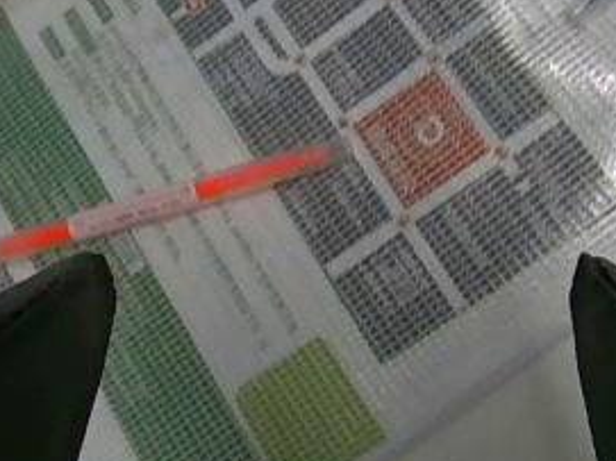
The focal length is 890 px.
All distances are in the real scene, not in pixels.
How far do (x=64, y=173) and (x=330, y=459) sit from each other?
138 mm

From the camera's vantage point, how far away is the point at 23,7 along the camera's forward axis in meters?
0.337

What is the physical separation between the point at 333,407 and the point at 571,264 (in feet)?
0.291

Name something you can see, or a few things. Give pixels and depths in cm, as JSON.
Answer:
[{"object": "orange pen", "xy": [151, 205], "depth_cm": 30.6}, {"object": "pouch", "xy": [333, 98], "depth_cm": 29.7}]

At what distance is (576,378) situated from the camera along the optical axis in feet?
0.888

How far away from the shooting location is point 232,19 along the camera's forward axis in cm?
31.0

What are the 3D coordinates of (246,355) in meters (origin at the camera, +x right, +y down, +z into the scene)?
(-0.020, 0.041, 0.301)

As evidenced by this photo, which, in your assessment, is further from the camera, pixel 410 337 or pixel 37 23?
pixel 37 23

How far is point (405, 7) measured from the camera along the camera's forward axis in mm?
290

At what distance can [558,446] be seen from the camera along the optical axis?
0.271 meters

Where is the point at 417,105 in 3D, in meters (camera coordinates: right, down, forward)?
(0.036, -0.041, 0.288)

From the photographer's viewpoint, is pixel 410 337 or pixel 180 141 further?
pixel 180 141

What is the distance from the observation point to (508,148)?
10.93 inches

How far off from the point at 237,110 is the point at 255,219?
1.51 inches

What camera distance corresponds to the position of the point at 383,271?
0.945ft

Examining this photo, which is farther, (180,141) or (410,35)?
(180,141)

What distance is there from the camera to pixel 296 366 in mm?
295

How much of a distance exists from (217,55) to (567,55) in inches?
4.71
